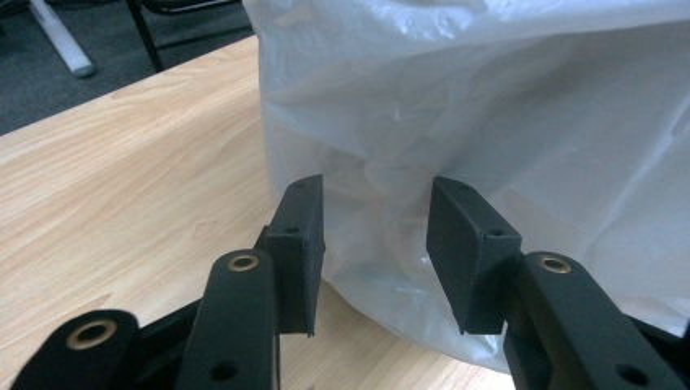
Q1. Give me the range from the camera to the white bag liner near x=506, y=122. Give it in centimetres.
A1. 7.9

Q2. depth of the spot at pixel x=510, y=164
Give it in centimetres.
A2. 8.6

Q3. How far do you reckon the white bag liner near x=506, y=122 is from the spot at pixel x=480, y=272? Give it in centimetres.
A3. 3.4

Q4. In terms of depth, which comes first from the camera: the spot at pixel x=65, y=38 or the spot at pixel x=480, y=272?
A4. spot at pixel x=480, y=272

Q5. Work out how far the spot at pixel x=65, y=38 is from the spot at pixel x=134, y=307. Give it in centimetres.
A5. 151.1

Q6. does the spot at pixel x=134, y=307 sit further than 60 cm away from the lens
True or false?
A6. False.

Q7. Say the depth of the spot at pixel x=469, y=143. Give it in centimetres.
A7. 8.5

